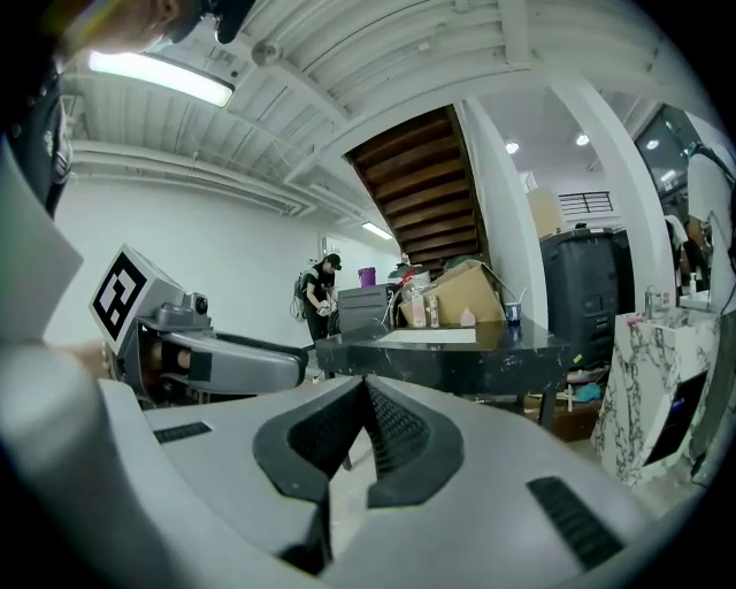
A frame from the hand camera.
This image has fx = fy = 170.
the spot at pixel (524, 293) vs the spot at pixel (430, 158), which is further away The spot at pixel (430, 158).
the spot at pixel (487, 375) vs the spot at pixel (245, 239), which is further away The spot at pixel (245, 239).
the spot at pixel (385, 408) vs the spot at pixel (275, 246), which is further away The spot at pixel (275, 246).
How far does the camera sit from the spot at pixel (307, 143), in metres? 1.63 m.
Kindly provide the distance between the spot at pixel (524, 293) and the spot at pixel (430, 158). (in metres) 1.76 m.
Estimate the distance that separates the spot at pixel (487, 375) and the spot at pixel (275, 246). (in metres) 2.84 m.
